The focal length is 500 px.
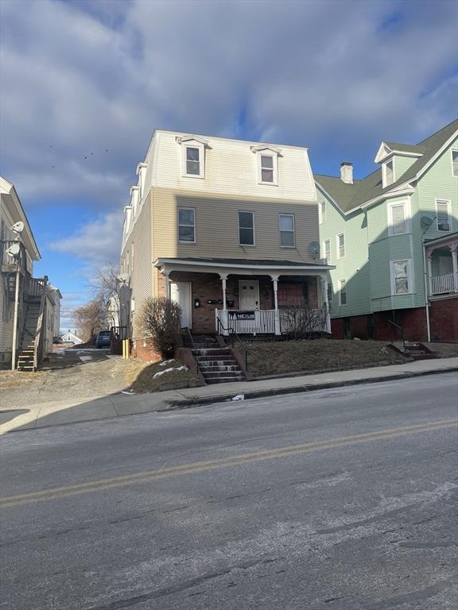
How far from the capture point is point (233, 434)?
755 cm

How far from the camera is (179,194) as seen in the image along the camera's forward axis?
21.4 meters

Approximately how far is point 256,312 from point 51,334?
2297 cm

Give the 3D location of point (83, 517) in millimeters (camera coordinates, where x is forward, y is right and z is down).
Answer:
(4543, -1338, 1950)

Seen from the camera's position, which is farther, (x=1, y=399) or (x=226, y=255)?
(x=226, y=255)

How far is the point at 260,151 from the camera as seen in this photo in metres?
23.0

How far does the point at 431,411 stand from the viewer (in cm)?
824

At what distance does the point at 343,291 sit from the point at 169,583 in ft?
101

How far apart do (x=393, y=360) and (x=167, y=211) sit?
433 inches

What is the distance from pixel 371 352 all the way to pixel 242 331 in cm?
498

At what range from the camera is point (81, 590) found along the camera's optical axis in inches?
128

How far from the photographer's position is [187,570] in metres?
3.42

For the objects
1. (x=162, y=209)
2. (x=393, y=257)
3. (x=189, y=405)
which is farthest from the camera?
(x=393, y=257)

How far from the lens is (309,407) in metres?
9.68

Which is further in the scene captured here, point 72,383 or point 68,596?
point 72,383

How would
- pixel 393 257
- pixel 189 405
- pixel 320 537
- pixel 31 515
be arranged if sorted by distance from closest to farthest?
pixel 320 537, pixel 31 515, pixel 189 405, pixel 393 257

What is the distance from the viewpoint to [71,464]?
650 cm

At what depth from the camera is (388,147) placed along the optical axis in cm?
2780

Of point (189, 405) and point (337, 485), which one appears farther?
point (189, 405)

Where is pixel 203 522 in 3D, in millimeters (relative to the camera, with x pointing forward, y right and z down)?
(4266, -222, 1872)

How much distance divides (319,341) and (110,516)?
13970 millimetres

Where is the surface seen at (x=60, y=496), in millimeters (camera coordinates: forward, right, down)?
(5176, -1765, 1998)

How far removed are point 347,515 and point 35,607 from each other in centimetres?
249
